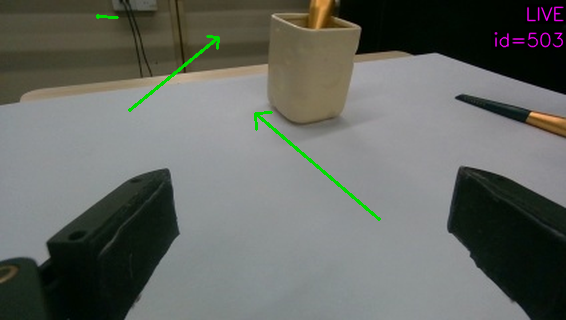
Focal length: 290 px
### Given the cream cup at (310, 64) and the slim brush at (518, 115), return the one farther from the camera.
Looks like the slim brush.

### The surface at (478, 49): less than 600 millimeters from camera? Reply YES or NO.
NO

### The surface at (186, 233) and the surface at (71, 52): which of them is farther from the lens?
The surface at (71, 52) lies farther out.

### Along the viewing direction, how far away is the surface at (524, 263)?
I'd estimate 66 millimeters.

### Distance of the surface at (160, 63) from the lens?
The camera is 1379 millimeters from the surface at (160, 63).

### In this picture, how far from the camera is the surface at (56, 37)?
About 1112 millimeters.

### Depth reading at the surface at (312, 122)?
The camera is 347 millimeters from the surface at (312, 122).

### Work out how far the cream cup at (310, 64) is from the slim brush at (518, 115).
About 321 millimeters apart.

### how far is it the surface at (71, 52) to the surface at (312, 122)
~1271 millimeters

